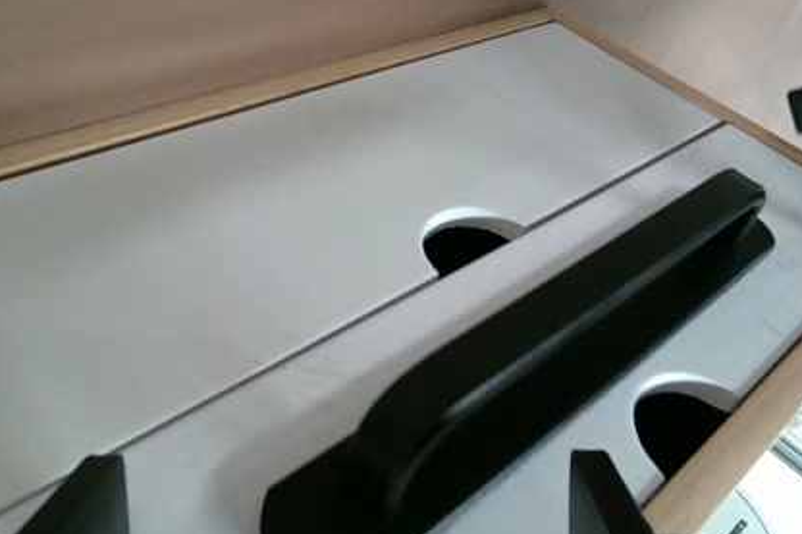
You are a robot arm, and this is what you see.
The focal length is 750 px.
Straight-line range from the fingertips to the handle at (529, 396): 53 millimeters.
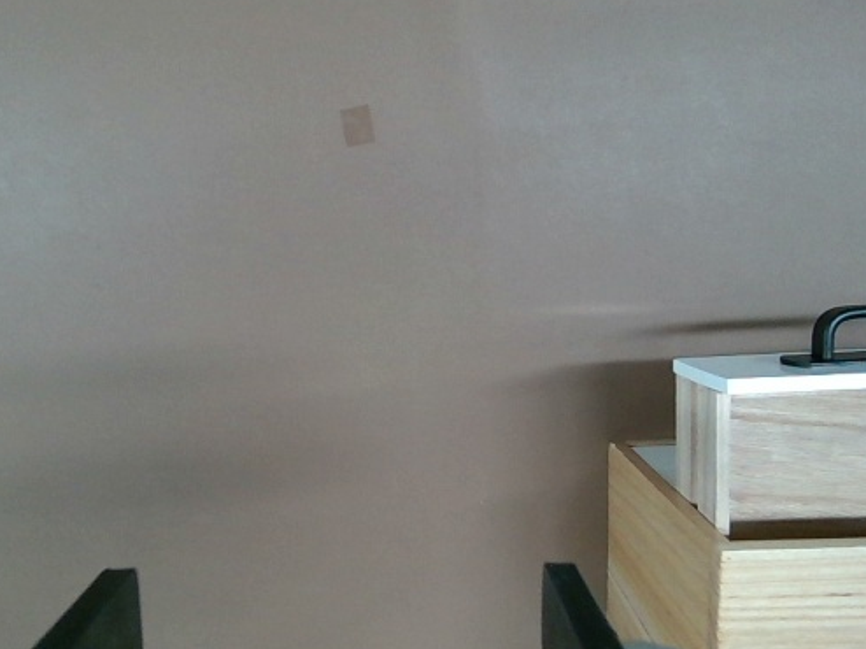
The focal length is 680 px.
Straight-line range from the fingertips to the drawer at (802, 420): 347 millimeters.
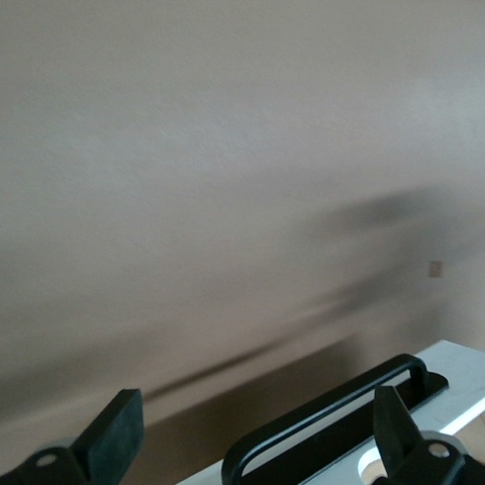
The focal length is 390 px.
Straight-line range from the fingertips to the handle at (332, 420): 161 millimeters.
